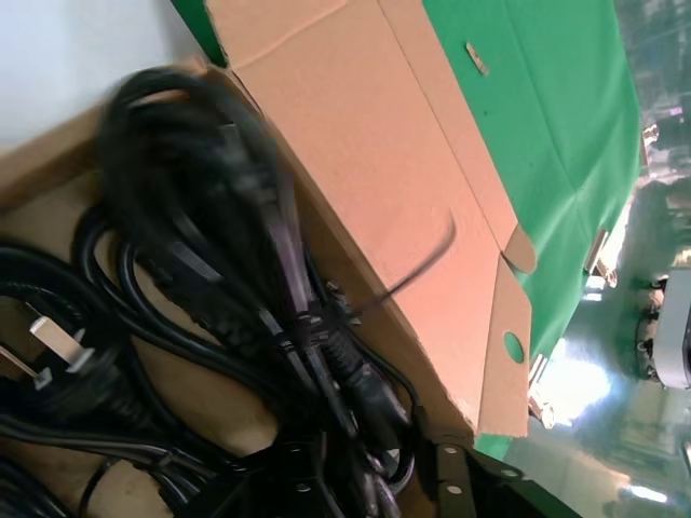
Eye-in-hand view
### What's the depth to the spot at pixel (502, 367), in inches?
about 11.7 inches

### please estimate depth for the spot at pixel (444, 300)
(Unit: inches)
about 10.0 inches

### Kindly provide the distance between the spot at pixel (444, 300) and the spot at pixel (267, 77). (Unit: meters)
about 0.157 meters

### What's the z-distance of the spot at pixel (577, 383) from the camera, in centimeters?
about 241.0 centimeters

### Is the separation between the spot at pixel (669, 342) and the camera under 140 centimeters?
nope

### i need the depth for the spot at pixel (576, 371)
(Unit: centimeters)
about 240.4 centimeters

